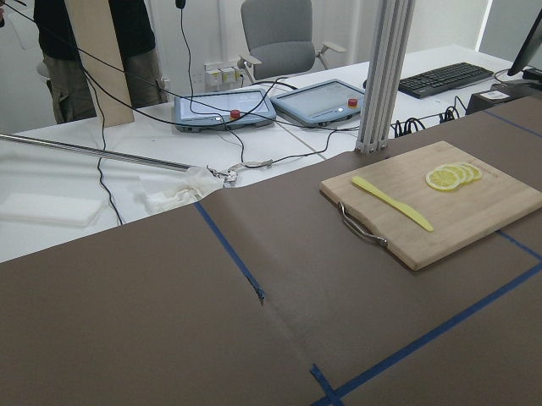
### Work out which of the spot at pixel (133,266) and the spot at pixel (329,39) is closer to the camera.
The spot at pixel (133,266).

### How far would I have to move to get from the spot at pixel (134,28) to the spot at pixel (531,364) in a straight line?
Straight line: 57.7 inches.

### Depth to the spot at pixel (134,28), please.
54.6 inches or so.

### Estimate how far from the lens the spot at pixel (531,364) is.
17.9 inches from the camera.

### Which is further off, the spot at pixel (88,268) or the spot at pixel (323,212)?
The spot at pixel (323,212) is more distant.

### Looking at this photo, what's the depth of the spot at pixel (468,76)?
Close to 58.5 inches.

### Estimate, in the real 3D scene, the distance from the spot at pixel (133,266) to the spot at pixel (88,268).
Roughly 2.5 inches.

